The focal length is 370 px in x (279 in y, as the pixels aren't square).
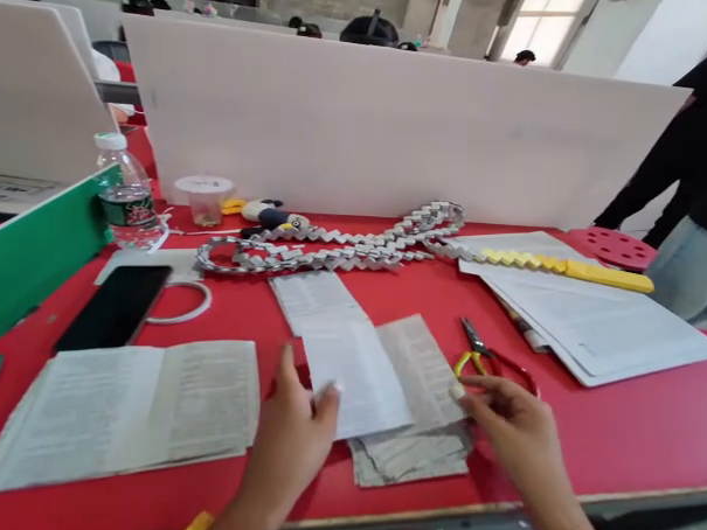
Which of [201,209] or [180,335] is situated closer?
[180,335]

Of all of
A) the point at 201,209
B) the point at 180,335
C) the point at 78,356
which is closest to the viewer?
the point at 78,356

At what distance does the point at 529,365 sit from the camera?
1.535ft

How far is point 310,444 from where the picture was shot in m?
0.29

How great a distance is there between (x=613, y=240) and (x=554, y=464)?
1321 mm

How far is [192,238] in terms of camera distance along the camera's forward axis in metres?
0.61

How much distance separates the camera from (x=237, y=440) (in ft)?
1.19

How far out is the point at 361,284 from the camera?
0.57 meters

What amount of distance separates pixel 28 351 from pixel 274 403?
28.9 cm

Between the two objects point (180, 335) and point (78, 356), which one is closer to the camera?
point (78, 356)

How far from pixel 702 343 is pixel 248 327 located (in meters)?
0.64

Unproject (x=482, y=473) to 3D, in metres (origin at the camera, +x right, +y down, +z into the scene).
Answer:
(0.115, 0.241, 0.361)

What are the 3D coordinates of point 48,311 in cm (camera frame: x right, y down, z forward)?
(-36.1, 6.9, 45.8)

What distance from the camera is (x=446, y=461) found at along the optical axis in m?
0.36

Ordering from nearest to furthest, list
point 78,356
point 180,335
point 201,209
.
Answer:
point 78,356
point 180,335
point 201,209

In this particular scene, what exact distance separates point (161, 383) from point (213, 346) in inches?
2.52

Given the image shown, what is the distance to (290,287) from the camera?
0.54m

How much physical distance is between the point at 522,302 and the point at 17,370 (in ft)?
2.00

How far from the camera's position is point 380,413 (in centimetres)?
36.9

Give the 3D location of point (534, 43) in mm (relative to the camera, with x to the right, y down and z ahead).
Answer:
(2331, -3786, 4177)

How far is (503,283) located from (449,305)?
121 millimetres

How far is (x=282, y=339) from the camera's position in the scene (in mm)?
463
